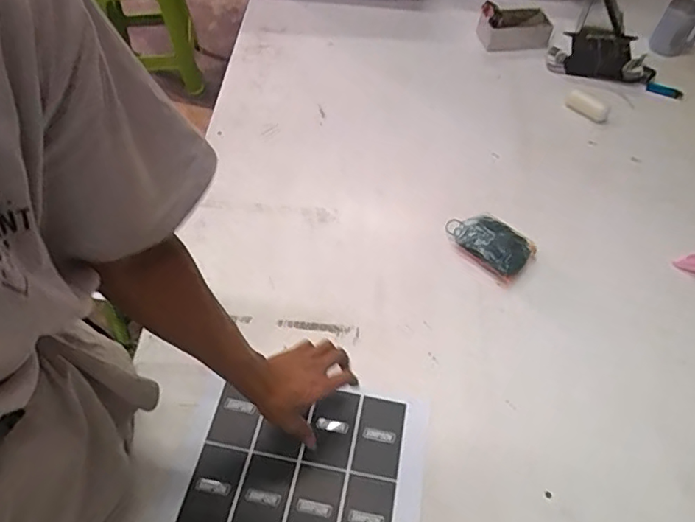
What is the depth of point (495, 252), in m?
0.930
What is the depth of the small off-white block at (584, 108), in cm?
122.2
